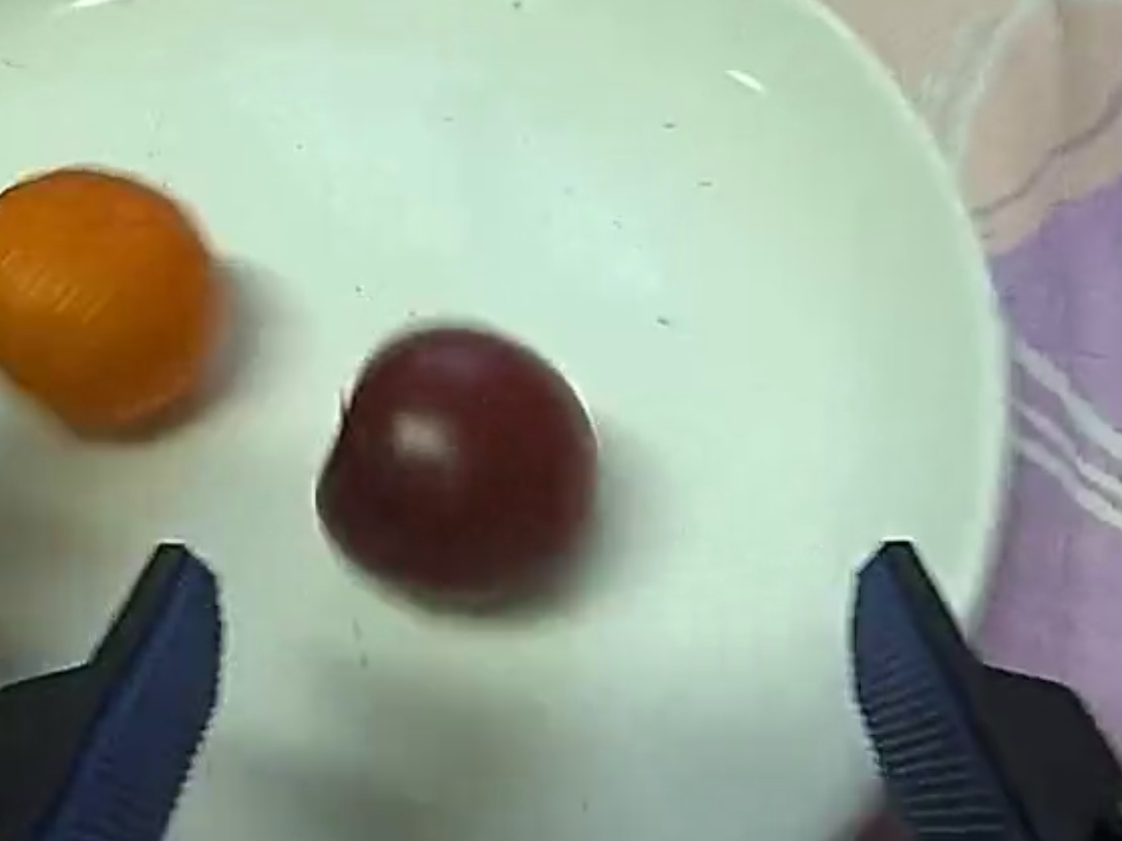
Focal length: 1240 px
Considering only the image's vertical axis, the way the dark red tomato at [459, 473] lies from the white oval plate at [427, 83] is down.
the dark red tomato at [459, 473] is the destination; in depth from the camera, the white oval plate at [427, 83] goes closer
